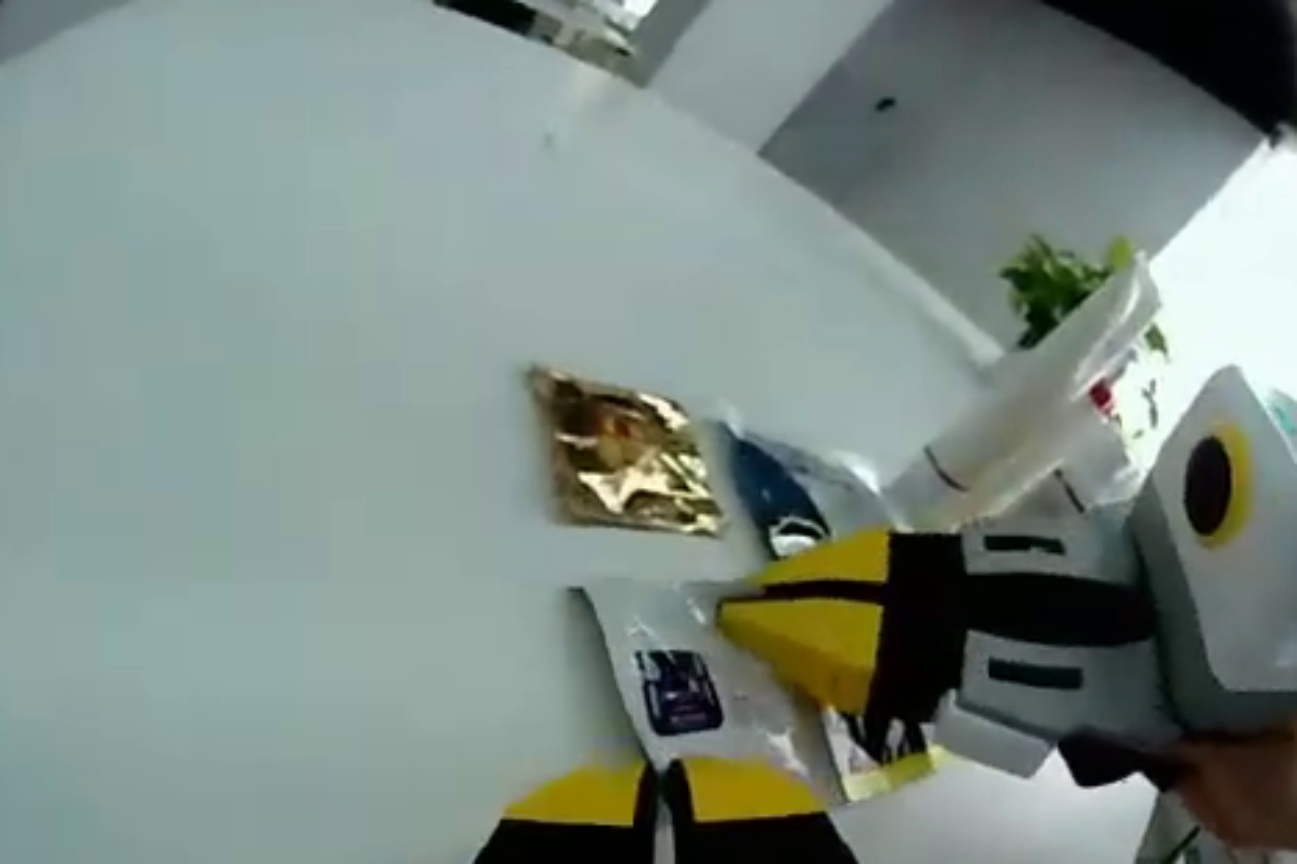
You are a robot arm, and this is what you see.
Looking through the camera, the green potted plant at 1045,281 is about 0.782 m away.
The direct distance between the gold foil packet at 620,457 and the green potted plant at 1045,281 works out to 0.981 m.
